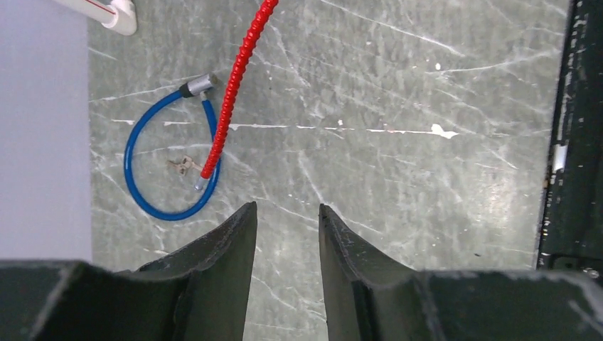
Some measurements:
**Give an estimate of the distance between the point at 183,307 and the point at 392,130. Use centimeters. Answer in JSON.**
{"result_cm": 39.3}

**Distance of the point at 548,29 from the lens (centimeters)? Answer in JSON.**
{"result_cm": 35.7}

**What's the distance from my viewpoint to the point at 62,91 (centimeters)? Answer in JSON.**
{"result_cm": 49.6}

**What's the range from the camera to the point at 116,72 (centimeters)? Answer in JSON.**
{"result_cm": 51.9}

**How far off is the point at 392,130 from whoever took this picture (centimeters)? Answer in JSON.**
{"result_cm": 41.2}

